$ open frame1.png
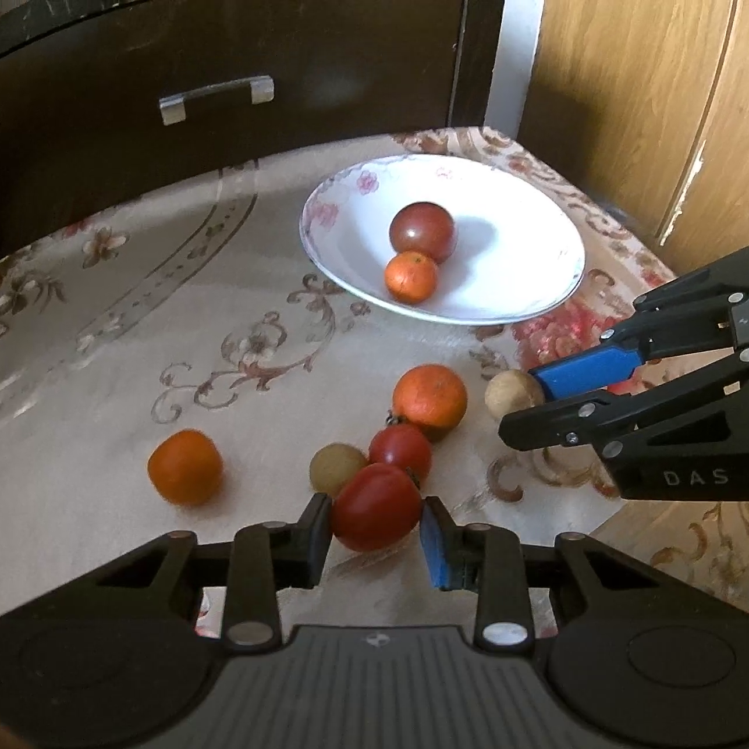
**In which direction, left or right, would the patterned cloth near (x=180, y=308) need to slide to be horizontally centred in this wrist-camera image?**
Right

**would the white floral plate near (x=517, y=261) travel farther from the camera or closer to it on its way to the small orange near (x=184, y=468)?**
Closer

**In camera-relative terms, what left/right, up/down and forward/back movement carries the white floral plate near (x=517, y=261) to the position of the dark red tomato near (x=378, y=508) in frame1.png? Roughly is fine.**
10 centimetres to the left, then 13 centimetres down, then 13 centimetres back

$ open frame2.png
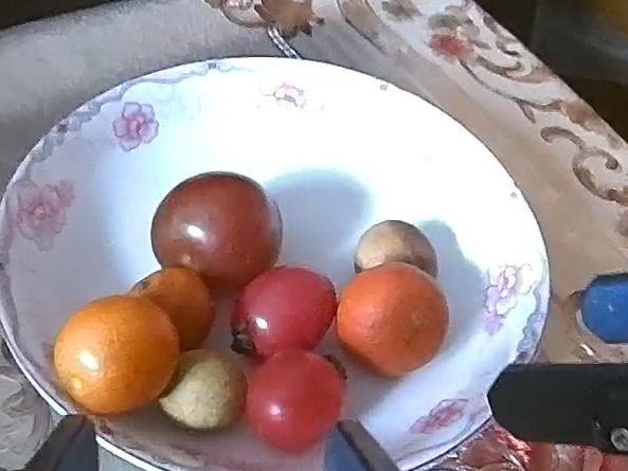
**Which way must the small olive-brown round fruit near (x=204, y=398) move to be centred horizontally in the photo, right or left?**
Right

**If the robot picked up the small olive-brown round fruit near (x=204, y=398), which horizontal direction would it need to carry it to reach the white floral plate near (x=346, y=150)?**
Right

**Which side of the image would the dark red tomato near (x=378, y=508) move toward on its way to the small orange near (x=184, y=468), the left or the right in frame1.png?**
Left

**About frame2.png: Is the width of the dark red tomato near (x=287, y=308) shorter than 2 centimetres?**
No

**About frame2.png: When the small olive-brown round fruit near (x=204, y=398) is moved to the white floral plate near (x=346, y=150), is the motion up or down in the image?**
Up

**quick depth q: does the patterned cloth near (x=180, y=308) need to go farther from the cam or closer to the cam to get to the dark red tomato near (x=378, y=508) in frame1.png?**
Closer

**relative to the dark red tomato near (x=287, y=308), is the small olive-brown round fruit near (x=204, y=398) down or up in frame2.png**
Down

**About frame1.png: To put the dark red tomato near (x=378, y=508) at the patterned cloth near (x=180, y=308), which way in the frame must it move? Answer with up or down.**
Up

